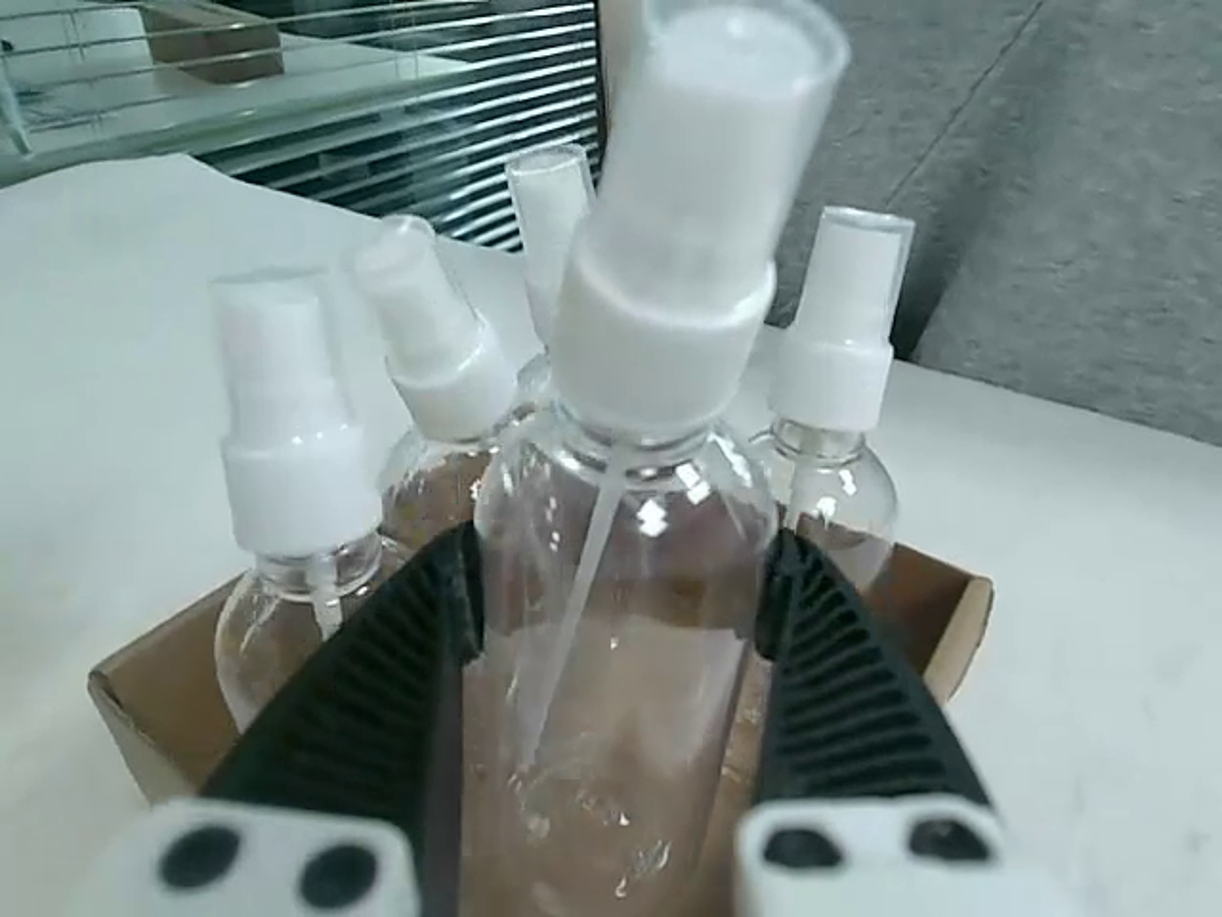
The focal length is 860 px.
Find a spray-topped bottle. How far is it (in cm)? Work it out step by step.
Pixel: (451, 373)
Endpoints: (393, 385), (512, 370)
Size in the image = √((512 − 393)² + (385 − 370)²) = 120 px
Real size ≈ 2.3 cm
Distance from the camera = focal length × real size / size in the image = 860 × 2.3 / 120 = 16.5 cm
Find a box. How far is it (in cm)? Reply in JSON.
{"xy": [214, 42], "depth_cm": 81.0}
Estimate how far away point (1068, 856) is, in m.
0.216
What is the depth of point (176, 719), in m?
0.192
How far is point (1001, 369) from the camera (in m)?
0.384
